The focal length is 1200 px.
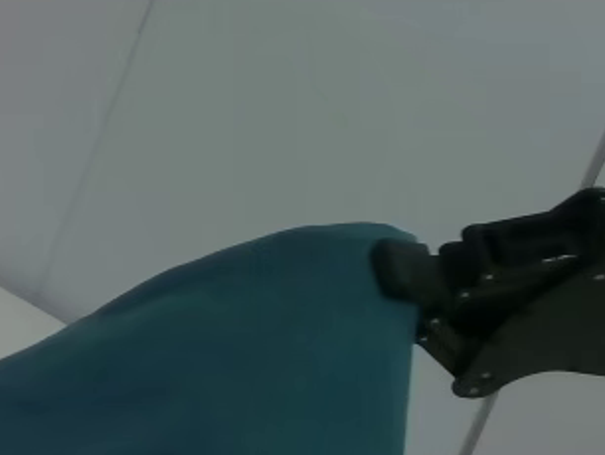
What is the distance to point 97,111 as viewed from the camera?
0.999 m

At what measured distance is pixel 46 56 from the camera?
1021 mm

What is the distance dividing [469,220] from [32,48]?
0.413 meters

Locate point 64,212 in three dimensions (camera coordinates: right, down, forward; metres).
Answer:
(-0.201, -0.013, 1.007)

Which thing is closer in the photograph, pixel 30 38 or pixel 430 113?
pixel 430 113

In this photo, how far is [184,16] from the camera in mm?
971

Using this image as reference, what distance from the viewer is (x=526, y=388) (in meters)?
0.845

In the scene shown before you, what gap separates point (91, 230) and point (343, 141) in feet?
0.765

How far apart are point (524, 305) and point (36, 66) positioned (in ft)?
2.212

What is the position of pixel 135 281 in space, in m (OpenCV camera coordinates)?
(-0.136, 0.045, 0.977)

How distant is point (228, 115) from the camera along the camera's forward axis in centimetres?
95.0

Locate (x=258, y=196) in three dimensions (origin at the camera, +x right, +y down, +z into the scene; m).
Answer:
(-0.035, -0.024, 0.937)

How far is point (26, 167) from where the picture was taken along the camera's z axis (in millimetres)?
1024

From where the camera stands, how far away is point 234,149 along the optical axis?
0.946m

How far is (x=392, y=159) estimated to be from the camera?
89.3 cm

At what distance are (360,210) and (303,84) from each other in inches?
4.30

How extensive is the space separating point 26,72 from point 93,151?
0.325 feet

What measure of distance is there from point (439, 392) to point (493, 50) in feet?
0.808

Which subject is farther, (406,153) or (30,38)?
(30,38)

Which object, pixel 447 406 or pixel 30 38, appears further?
pixel 30 38

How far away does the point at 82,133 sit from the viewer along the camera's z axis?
1.004m
